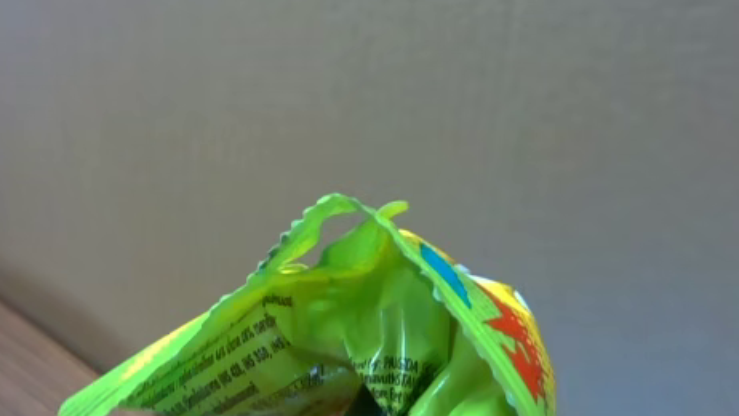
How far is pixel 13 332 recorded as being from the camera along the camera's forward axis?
0.49m

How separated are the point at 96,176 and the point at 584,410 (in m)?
0.34

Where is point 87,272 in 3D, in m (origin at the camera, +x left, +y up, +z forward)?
(0.213, -0.049, 0.414)

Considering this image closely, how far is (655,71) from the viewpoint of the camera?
0.15 meters

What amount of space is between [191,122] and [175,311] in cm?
13.1

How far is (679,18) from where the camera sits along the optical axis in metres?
0.14

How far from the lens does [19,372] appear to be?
44.2 cm

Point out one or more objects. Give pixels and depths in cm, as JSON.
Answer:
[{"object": "green snack packet", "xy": [378, 349], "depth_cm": 7.8}]

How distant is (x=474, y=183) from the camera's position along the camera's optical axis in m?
0.19

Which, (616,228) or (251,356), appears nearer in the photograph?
(251,356)

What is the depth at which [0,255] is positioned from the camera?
50.8 cm

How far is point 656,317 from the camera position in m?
0.16

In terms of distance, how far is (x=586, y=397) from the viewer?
0.19 metres

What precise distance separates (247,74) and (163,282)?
0.538 ft

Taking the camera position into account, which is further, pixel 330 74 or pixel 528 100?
pixel 330 74

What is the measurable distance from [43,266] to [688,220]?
481 millimetres

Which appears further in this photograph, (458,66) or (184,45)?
(184,45)

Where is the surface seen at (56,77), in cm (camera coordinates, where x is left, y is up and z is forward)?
(20.9, 8.8, 37.0)
